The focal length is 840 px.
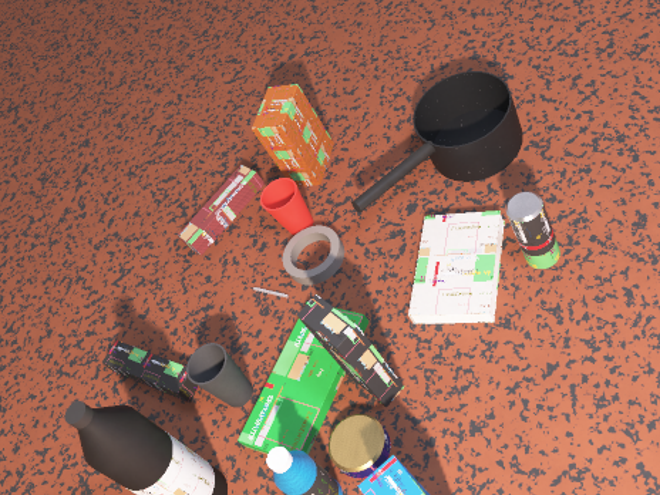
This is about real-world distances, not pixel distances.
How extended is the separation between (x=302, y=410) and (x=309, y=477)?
16.9 cm

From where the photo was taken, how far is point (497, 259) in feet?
4.22

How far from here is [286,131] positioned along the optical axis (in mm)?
1441

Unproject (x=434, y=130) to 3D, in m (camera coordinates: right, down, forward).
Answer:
(0.187, -0.210, 1.486)

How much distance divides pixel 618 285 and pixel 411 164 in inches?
14.65

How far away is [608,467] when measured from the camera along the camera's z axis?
106.5cm

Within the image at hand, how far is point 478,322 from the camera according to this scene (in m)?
1.25

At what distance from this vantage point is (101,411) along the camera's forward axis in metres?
1.08

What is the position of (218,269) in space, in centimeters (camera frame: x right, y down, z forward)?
(-20.3, 4.0, 153.4)

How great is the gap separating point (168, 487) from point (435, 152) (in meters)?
0.66

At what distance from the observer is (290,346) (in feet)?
4.40

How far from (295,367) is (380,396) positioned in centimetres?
16.4

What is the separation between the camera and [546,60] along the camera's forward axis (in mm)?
1497

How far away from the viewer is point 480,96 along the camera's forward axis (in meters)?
1.46

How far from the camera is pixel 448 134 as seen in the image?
1.49 meters

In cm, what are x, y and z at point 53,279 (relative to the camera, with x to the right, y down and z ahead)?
(-55.5, 6.3, 170.3)
